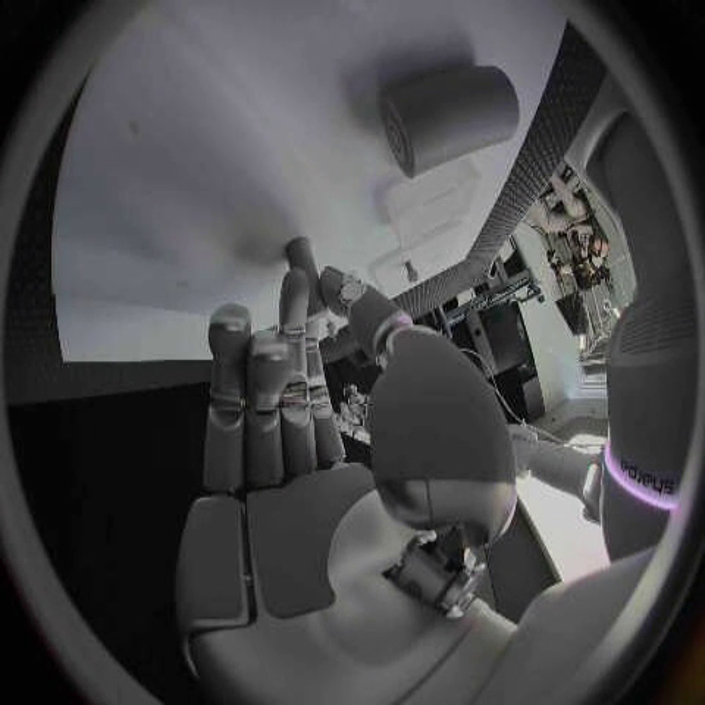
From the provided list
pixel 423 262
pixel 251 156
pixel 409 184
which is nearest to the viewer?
pixel 251 156

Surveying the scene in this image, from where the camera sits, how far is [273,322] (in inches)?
8.74

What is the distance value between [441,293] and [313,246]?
45.1cm

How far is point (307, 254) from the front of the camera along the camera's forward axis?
0.374ft

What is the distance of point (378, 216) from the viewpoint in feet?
0.446

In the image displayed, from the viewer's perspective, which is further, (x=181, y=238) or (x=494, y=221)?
(x=494, y=221)

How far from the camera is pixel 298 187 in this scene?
8.9 cm

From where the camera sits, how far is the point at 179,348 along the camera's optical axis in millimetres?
170

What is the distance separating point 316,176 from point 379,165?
0.037 m

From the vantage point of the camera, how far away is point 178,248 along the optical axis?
3.16 inches

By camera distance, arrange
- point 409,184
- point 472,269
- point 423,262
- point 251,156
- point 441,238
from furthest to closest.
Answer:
point 472,269 > point 423,262 > point 441,238 > point 409,184 > point 251,156

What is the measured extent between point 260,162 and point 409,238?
0.459ft

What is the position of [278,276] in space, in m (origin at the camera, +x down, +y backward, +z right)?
(-0.049, -0.153, -0.057)

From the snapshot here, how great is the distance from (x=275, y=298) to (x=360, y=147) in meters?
0.133

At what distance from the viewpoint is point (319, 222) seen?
0.119 meters

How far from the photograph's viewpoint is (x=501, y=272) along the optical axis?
1.135 meters

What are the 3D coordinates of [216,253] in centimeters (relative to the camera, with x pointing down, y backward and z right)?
(-4.8, -9.9, -8.0)

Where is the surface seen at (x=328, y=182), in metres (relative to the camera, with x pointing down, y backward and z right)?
(-0.075, -0.094, -0.010)

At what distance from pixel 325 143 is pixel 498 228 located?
31.6 centimetres

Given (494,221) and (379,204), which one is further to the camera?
(494,221)

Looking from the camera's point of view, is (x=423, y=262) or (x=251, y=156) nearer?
(x=251, y=156)

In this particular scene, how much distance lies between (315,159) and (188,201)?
0.063 meters

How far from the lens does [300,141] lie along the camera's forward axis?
0.068 meters
